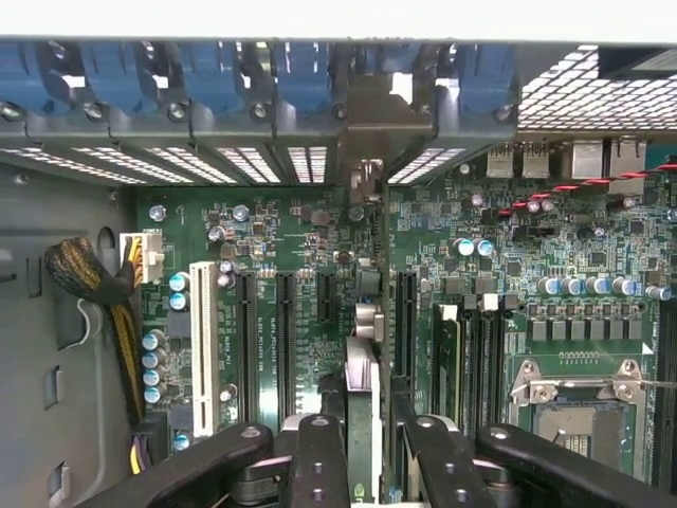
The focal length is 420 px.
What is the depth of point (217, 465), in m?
0.09
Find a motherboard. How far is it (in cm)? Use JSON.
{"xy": [592, 228], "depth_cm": 20.9}
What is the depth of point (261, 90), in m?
0.10
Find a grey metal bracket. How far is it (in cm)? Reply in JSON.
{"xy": [370, 118], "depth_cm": 10.3}
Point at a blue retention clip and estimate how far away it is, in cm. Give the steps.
Position in the image: (302, 75)
Opposite edges: (277, 78), (329, 75)
Size in pixels = sqrt((329 - 277)^2 + (78 - 75)^2) = 52 px
Physical size ≈ 1.1 cm
Depth = focal length * physical size / size in pixels = 420 * 1.1 / 52 = 8.9 cm
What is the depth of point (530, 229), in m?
0.21
